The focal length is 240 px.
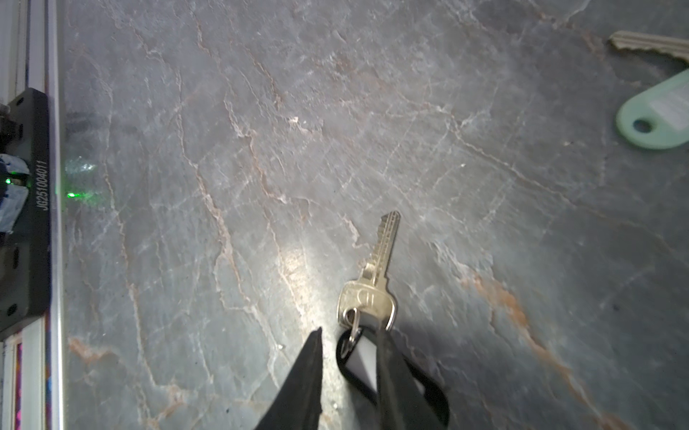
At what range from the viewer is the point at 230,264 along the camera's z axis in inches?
5.21

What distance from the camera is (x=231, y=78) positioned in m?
0.16

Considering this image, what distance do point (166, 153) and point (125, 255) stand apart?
0.07 metres

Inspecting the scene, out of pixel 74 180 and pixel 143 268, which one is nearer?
pixel 143 268

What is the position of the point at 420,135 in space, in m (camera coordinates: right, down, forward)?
(0.035, -0.032, 0.117)

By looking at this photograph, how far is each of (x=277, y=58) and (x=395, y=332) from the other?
16.1cm

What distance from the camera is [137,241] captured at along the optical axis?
6.16 inches

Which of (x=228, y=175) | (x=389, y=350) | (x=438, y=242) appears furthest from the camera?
(x=228, y=175)

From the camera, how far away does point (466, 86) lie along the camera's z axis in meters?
0.12

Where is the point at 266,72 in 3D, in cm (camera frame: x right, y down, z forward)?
(-5.2, -8.0, 15.4)

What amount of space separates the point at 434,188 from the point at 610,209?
0.205 ft

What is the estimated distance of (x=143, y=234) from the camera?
156 millimetres

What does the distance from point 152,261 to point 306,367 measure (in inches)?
5.27

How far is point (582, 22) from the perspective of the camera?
10.6 cm

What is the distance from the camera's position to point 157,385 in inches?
5.12

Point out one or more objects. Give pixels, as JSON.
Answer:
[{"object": "black tag", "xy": [363, 361]}]

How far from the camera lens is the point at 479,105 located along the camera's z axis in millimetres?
111

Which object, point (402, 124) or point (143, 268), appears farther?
point (143, 268)
